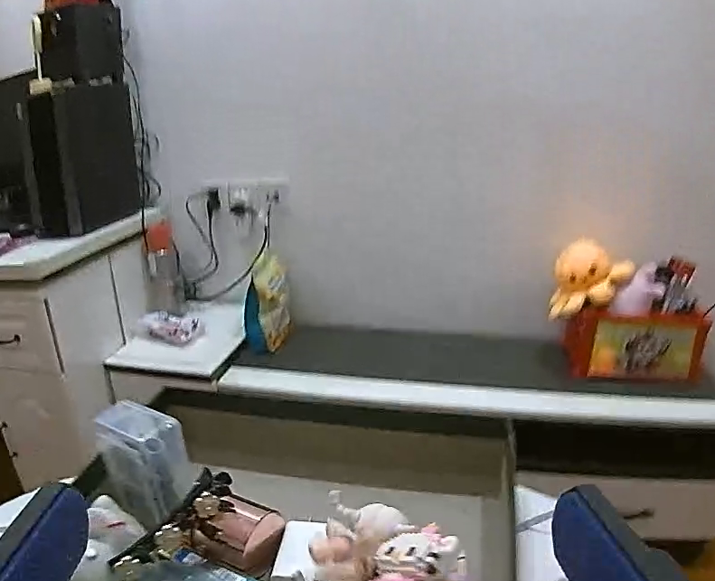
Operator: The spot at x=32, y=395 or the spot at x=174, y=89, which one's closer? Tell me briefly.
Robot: I'd say the spot at x=32, y=395.
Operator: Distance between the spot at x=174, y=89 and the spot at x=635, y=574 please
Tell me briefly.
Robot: Best guess: 4.9 ft.
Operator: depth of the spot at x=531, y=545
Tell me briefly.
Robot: Approximately 1.1 ft.
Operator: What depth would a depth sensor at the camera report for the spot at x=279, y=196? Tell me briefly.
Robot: That's 4.6 ft.
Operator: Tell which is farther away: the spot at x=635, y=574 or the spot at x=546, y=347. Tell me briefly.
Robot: The farther one is the spot at x=546, y=347.
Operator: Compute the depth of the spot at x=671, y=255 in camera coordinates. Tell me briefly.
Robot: 4.0 ft, roughly.
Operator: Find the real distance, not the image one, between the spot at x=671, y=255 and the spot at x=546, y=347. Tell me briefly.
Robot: About 1.3 ft, straight-line.
